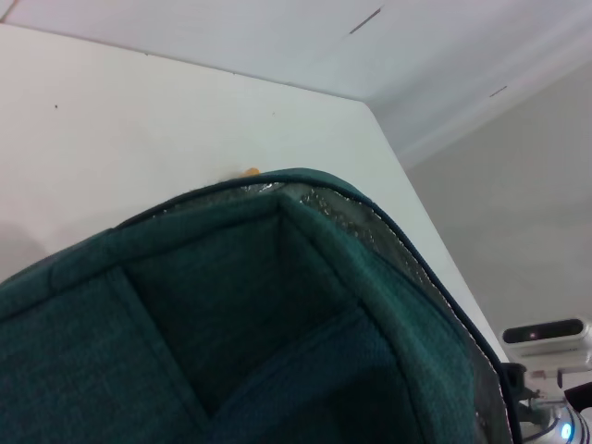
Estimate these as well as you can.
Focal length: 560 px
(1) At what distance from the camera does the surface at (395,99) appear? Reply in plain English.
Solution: The camera is separated from the surface at (395,99) by 97.7 cm.
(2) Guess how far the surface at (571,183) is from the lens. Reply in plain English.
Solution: Measured from the camera, the surface at (571,183) is 138.4 cm away.
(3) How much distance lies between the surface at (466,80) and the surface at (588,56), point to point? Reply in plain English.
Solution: The straight-line distance between the surface at (466,80) and the surface at (588,56) is 39.6 cm.
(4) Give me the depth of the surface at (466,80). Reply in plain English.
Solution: In camera coordinates, the surface at (466,80) has a depth of 105.1 cm.
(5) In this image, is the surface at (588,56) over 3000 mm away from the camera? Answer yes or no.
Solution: No.
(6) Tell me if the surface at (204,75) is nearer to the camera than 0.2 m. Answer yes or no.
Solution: No.
